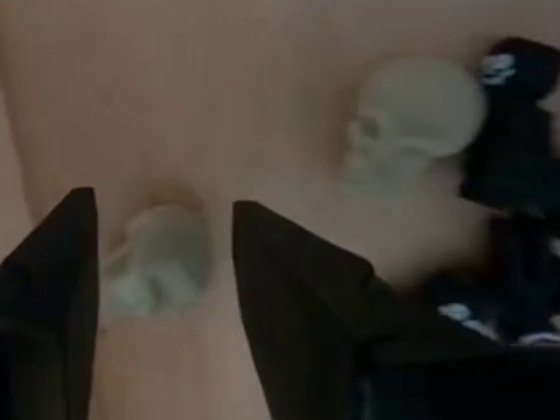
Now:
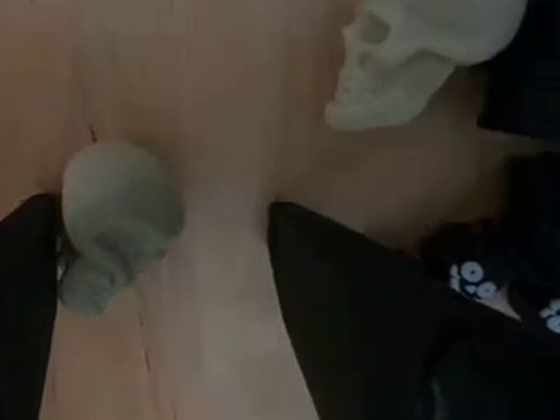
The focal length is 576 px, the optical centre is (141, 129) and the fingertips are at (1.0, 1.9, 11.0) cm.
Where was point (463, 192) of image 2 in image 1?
[452, 246]
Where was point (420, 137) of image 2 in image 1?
[414, 202]
